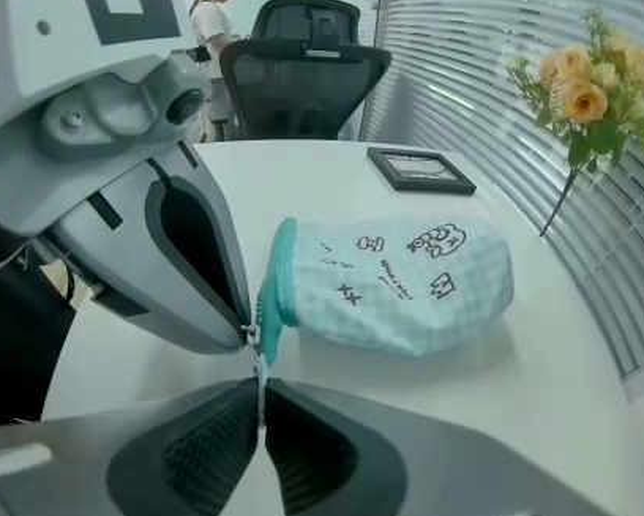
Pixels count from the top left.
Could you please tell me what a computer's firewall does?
A firewall monitors network traffic and blocks connections that its rules do not allow.
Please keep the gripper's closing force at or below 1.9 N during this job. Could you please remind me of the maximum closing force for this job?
1.9 N
Is the office chair located at 300,54 or the pouch located at 398,276 the nearer one? Answer in a sentence.
It looks like the pouch is nearer.
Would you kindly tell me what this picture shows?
It shows robot grippers holding the zipper end of a patterned fabric pouch on a white table in an office-like room.
The pouch located at 398,276 and the office chair located at 300,54: distance? A rough figure will do. Tell me briefly.
Roughly 72 cm in a straight line.
What distance is there between the spot at pixel 152,351 and the spot at pixel 202,325? A rough figure will do. Answer in a sentence.
I'd say 9 cm.
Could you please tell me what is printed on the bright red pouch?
The pouch is light teal, not red; it has dark doodles.
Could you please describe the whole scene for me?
Two robot grippers are working at the zipper end of a light teal checked pouch lying on a white table. A black-framed item and some orange and yellow flowers are also in view, next to window blinds. Behind the table there is a dark office chair, and a person is partly visible in the background.
Check whether the spot at pixel 239,390 lies at a greater depth than the spot at pixel 152,351. True or false?
false
